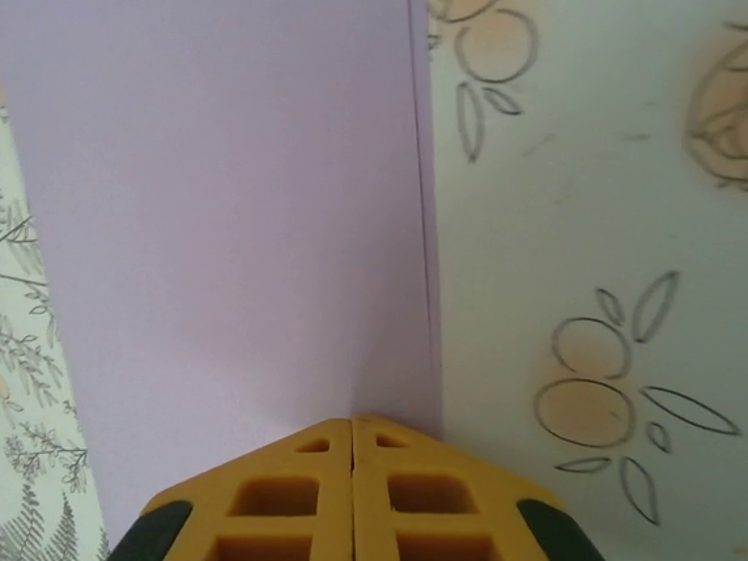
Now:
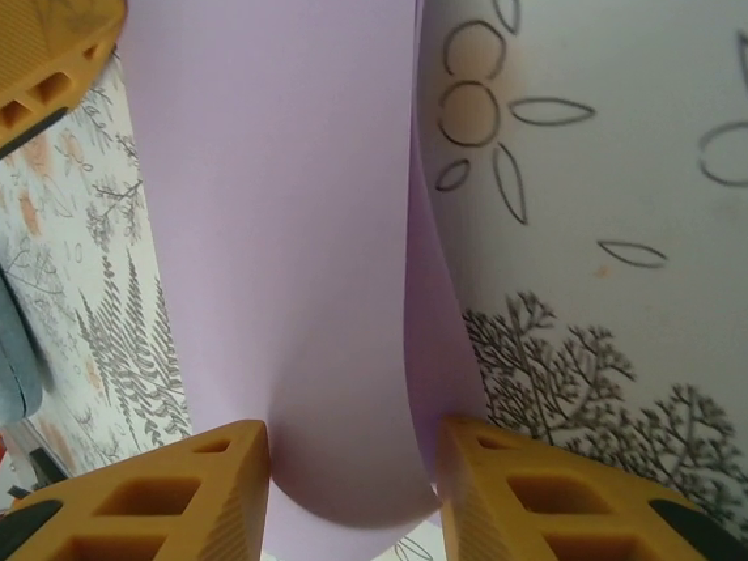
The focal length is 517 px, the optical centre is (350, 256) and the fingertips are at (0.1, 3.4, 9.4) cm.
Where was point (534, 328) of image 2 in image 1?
out of view
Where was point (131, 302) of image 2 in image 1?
[60, 535]
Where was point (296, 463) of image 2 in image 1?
out of view
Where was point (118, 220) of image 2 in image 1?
[54, 465]
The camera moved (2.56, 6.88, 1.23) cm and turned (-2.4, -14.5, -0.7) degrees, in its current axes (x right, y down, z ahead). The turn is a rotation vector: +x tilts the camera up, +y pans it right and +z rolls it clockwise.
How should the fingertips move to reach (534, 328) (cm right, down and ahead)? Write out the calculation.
Same point in image 1: out of view, so can't triangulate
Depth by eye ≈ 7.4 cm
Right of the camera = (x − centre x) × depth / focal length = (534 − 350) × 7.4 / 517 = 2.6 cm
Down from the camera = (y − centre y) × depth / focal length = (328 − 256) × 7.4 / 517 = 1.0 cm
From the fingertips = (right, down, depth) − fingertips = (2.6, 1.0, 7.4) − (0.1, 3.4, 9.4) = (2.5, -2.4, -2.0) cm
Between the fingers? no
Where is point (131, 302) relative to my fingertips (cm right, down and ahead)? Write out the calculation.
Same point in image 1: (60, 535)
Lens distortion: small
With the camera's turn undone = (60, 535) rotated by (2.4, 14.5, 0.7) degrees = (215, 480)
Shift in y = 480 − 302 = 178 px
Pixels from centre = 480 − 256 = 224 px
Depth = (focal length × move down − pixels from centre × move ahead) / shift = (517 × 6.88 − 224 × 1.23) / 178 = (3556.96 − 275.52) / 178 = 3281.44 / 178 = 18.4 cm
Right of the camera = (x − centre x) × depth / focal length = (131 − 350) × 18.4 / 517 = -7.8 cm
Down from the camera = (y − centre y) × depth / focal length = (302 − 256) × 18.4 / 517 = 1.6 cm
From the fingertips = (right, down, depth) − fingertips = (-7.8, 1.6, 18.4) − (0.1, 3.4, 9.4) = (-7.9, -1.8, 9.0) cm
Between the fingers? no
